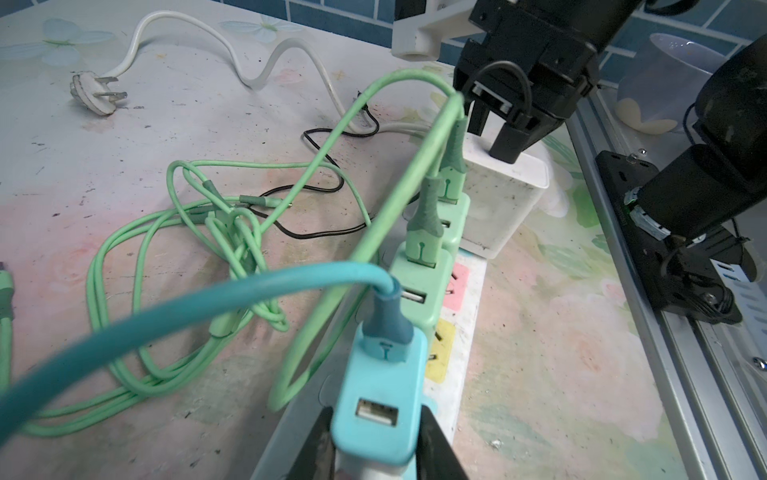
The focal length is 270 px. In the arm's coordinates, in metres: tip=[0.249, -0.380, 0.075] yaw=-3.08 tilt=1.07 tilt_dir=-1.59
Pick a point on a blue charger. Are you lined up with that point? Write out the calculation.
Blue charger: pixel (376, 399)
Spot straight below the gripper: (370, 418)
Offset right in the picture: about -0.001 m
Offset up in the picture: about 0.002 m
Picture right, in the arm's axes = (cos(yaw), sin(yaw)) = (cos(-3.08), sin(-3.08)) = (-0.998, -0.062)
Picture up, in the arm's axes = (-sin(yaw), cos(yaw)) = (0.062, -0.998)
Move = offset right * picture right + offset up * picture up = -0.001 * (-0.998, -0.062) + 0.002 * (0.062, -0.998) = (0.001, -0.002) m
Target = tip + move = (0.249, -0.380) + (0.001, -0.002) = (0.250, -0.382) m
Distance to move = sqrt(0.001^2 + (-0.002)^2) = 0.002 m
Lined up (within 0.02 m)? 0.002 < 0.02, so yes
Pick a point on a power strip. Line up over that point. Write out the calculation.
Power strip: pixel (462, 328)
Spot straight below the gripper: (370, 418)
Offset right in the picture: about 0.059 m
Offset up in the picture: about 0.046 m
Picture right, in the arm's axes = (cos(yaw), sin(yaw)) = (cos(-3.08), sin(-3.08)) = (-0.998, -0.062)
Picture up, in the arm's axes = (-sin(yaw), cos(yaw)) = (0.062, -0.998)
Move = offset right * picture right + offset up * picture up = 0.059 * (-0.998, -0.062) + 0.046 * (0.062, -0.998) = (-0.056, -0.050) m
Target = tip + move = (0.249, -0.380) + (-0.056, -0.050) = (0.193, -0.430) m
Distance to move = sqrt((-0.056)^2 + (-0.050)^2) = 0.075 m
Lined up already (within 0.02 m)? 0.075 >= 0.02, so no
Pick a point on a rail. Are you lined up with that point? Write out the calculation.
Rail: pixel (680, 374)
Spot straight below the gripper: (370, 418)
Offset right in the picture: about 0.237 m
Offset up in the picture: about 0.035 m
Picture right, in the arm's axes = (cos(yaw), sin(yaw)) = (cos(-3.08), sin(-3.08)) = (-0.998, -0.062)
Picture up, in the arm's axes = (-sin(yaw), cos(yaw)) = (0.062, -0.998)
Move = offset right * picture right + offset up * picture up = 0.237 * (-0.998, -0.062) + 0.035 * (0.062, -0.998) = (-0.234, -0.050) m
Target = tip + move = (0.249, -0.380) + (-0.234, -0.050) = (0.015, -0.430) m
Distance to move = sqrt((-0.234)^2 + (-0.050)^2) = 0.239 m
Lined up (within 0.02 m)? 0.239 >= 0.02, so no
